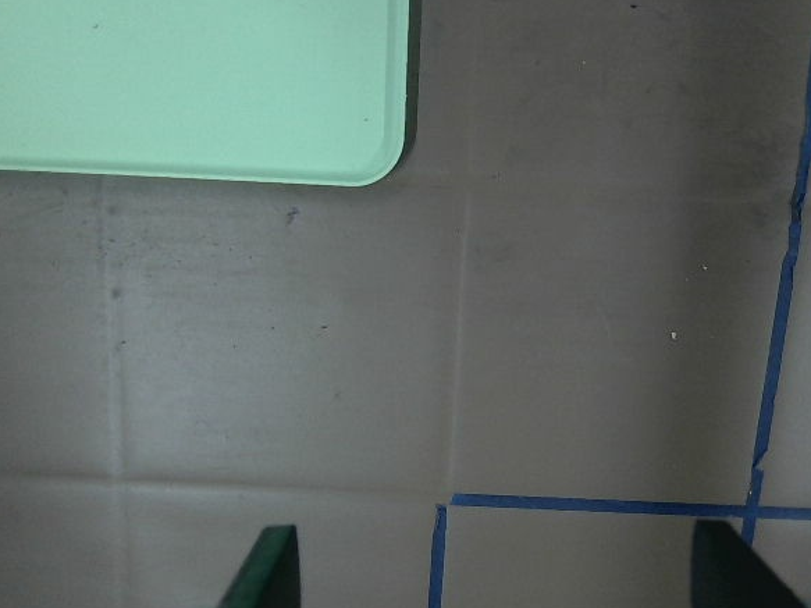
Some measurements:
Operator: How far forward of the tool tip is the mint-green tray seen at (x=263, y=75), along the tool axis?
A) 133 mm B) 289 mm
Robot: B
Operator: Is the mint-green tray sitting left or right of the fingertips?
A) left B) right
Robot: A
Operator: To line the tool tip up with the mint-green tray, do you move up or down in the image?
A) up B) down
Robot: A
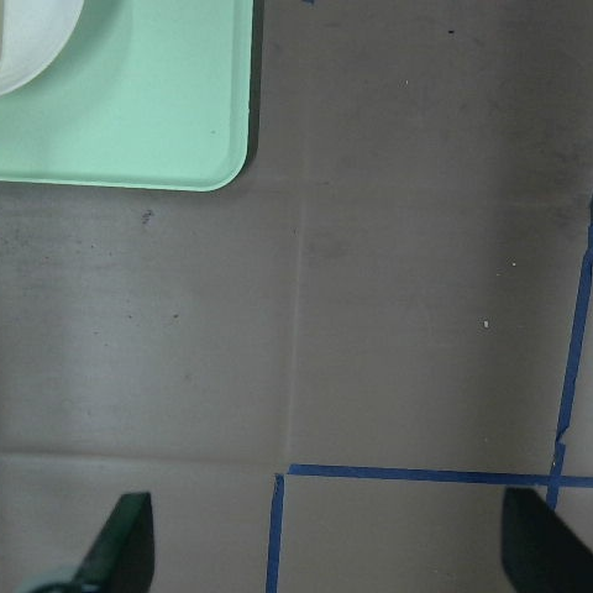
Operator: How far forward of the tool tip is the mint-green tray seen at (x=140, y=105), along the tool axis?
A) 509 mm B) 893 mm C) 290 mm
Robot: C
Operator: Is the mint-green tray sitting left or right of the fingertips?
A) left B) right
Robot: A
Operator: To line the tool tip up with the mint-green tray, do you move up or down in the image?
A) down B) up
Robot: B
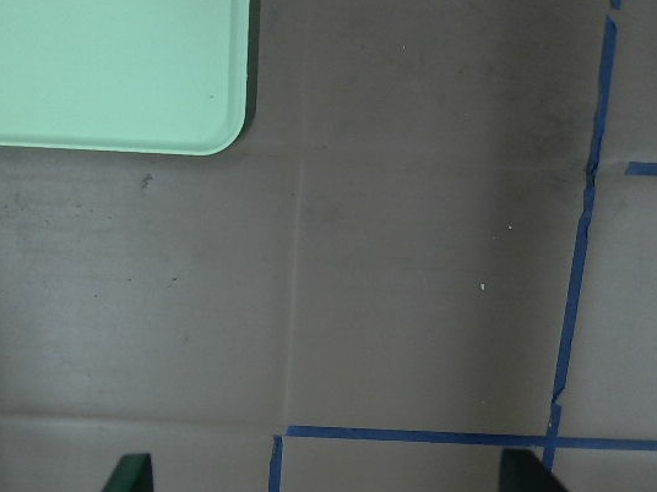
Operator: How far forward of the tool tip is the mint-green tray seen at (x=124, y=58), along the tool axis?
A) 94 mm B) 289 mm C) 199 mm D) 137 mm
Robot: B
Operator: Is the mint-green tray sitting left or right of the fingertips?
A) left B) right
Robot: A
Operator: To line the tool tip up with the mint-green tray, do you move up or down in the image?
A) down B) up
Robot: B
